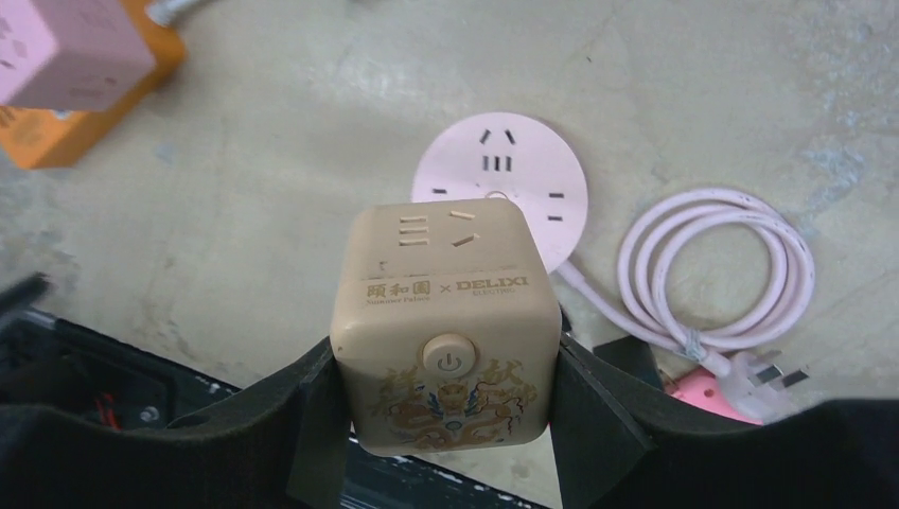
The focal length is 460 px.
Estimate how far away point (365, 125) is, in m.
0.296
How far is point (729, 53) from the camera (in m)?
0.238
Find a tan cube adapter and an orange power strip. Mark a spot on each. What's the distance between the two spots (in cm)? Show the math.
Tan cube adapter: at (447, 322), depth ≈ 10.8 cm
Orange power strip: at (48, 137), depth ≈ 32.1 cm
Difference across the image ≈ 30.4 cm
Depth difference = 32.1 - 10.8 = 21.3 cm
Straight-line distance = √(difference across the image² + depth difference²) = √(30.4² + 21.3²) = 37.1 cm
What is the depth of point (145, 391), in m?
0.401
